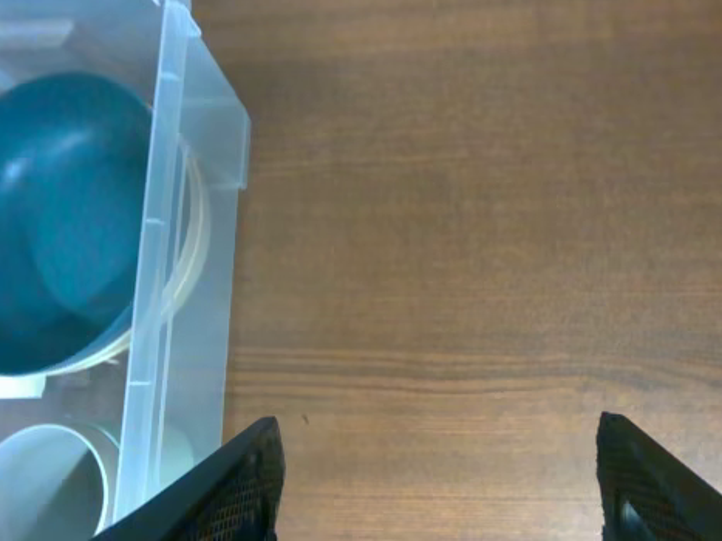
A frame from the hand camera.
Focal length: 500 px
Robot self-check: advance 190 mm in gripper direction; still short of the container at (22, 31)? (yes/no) Yes.
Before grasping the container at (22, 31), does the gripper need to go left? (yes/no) Yes.
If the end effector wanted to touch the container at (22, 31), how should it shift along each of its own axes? 265 mm to the left, 73 mm up and 281 mm forward.
